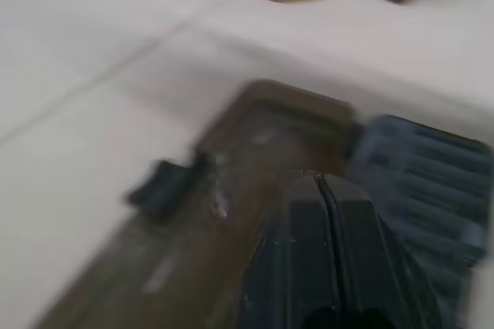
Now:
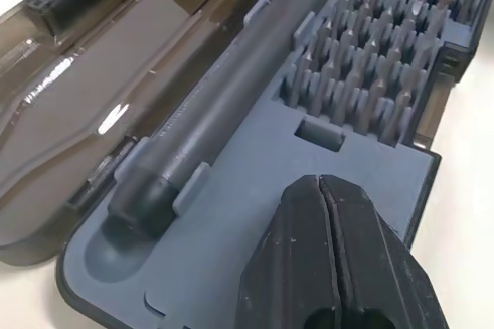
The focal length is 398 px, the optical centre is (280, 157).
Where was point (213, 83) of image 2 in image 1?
hidden
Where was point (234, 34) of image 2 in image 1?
hidden
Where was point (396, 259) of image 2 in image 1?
on the gripper
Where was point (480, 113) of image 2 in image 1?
out of view
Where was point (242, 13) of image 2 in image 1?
hidden
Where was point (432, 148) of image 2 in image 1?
out of view
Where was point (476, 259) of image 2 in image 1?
out of view
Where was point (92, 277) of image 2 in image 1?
out of view
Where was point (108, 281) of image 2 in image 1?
out of view
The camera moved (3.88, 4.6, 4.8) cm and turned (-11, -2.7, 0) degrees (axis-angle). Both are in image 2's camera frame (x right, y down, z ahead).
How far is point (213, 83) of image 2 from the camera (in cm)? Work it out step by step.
In image 1: hidden, so can't triangulate
Depth by eye ≈ 12.0 cm
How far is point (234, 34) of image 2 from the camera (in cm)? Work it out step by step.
In image 1: hidden, so can't triangulate
Depth by eye ≈ 14.1 cm
